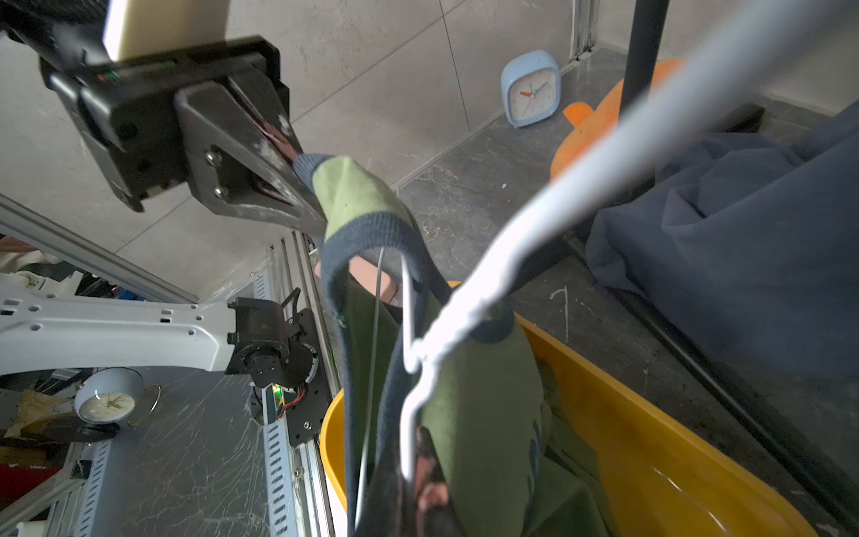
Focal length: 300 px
* **the clock at (532, 73) span across:** 0.096 metres
* **depth of the clock at (532, 73):** 0.487 metres
* **farther from lens, the small yellow plastic bin or the orange plush toy:** the orange plush toy
* **Euclidean the orange plush toy at (592, 121)–the clock at (532, 73):** 0.137 metres
